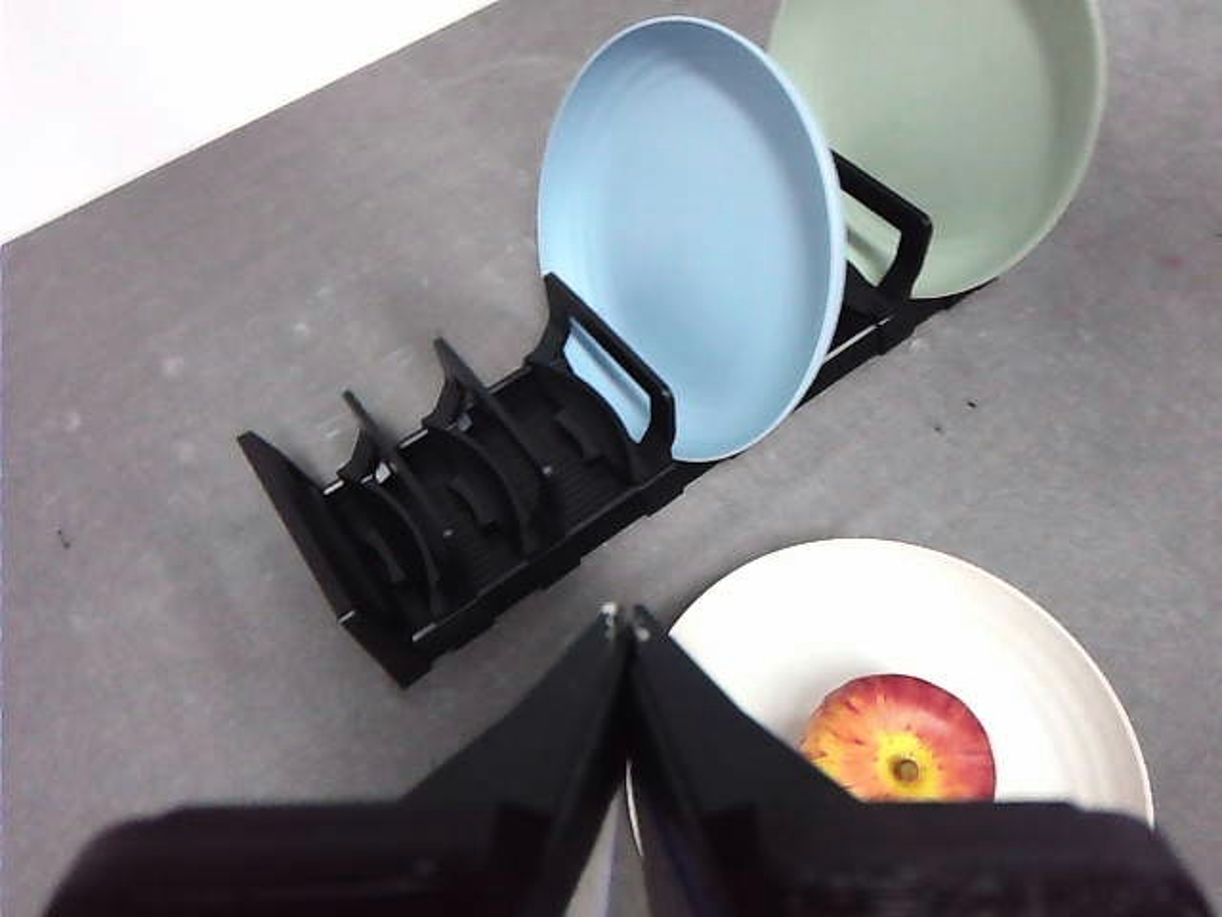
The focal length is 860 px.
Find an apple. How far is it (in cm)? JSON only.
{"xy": [892, 736], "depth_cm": 31.1}
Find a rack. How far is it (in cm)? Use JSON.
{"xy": [409, 530], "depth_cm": 43.0}
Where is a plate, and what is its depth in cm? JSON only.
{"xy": [694, 220], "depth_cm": 42.5}
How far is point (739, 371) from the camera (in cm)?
41.5
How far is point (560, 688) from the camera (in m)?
0.101
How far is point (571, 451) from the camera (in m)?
0.458
